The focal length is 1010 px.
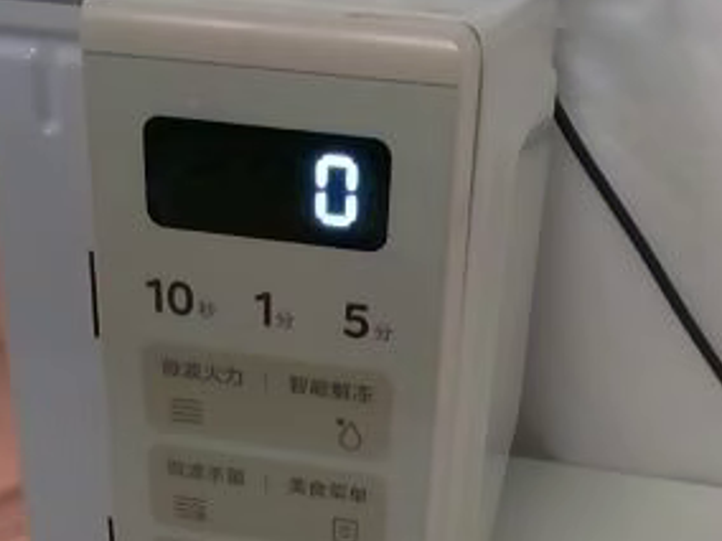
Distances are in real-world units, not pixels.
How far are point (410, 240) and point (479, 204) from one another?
0.073 feet

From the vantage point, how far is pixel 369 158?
0.208m

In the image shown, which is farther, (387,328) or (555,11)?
(555,11)

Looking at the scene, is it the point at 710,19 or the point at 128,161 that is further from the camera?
the point at 710,19

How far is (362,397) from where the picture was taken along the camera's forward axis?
22.6 cm

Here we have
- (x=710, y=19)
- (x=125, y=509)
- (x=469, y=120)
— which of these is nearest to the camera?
(x=469, y=120)

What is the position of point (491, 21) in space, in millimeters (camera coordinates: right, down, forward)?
(30, -55, 227)

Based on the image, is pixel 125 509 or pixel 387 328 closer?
pixel 387 328

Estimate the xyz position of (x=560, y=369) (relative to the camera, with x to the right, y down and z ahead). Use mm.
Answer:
(108, 54, 533)

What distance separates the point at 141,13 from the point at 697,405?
400 mm

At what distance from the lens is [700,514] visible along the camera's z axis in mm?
503

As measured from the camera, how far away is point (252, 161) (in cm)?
21.4

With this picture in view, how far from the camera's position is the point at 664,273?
0.497m

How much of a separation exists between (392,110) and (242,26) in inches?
1.35

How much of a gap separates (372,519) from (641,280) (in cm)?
30.8

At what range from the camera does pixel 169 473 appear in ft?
0.802

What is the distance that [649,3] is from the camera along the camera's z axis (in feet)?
1.487

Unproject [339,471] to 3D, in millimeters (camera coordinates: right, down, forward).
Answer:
(-5, 47, 233)

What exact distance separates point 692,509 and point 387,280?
0.360 meters

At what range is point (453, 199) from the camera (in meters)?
0.207

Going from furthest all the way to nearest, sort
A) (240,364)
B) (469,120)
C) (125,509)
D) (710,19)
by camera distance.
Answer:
(710,19), (125,509), (240,364), (469,120)

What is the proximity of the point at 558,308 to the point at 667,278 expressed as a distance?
0.059 m

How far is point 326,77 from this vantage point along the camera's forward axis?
0.204 meters
